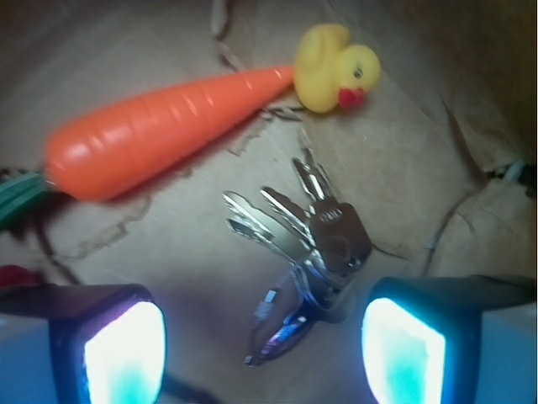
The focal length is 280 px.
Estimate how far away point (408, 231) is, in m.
0.116
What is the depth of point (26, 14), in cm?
10.0
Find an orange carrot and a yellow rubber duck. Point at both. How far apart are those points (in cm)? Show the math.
Orange carrot: pixel (160, 130), depth ~ 9.0 cm
Yellow rubber duck: pixel (334, 68), depth ~ 9.5 cm
Difference across the image ~ 6.3 cm
Depth difference = 9.5 - 9.0 = 0.5 cm
Straight-line distance = sqrt(difference across the image**2 + depth difference**2) = sqrt(6.3**2 + 0.5**2) = 6.3 cm
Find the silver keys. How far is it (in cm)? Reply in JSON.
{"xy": [307, 252], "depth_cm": 11.1}
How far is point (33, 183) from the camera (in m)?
0.087
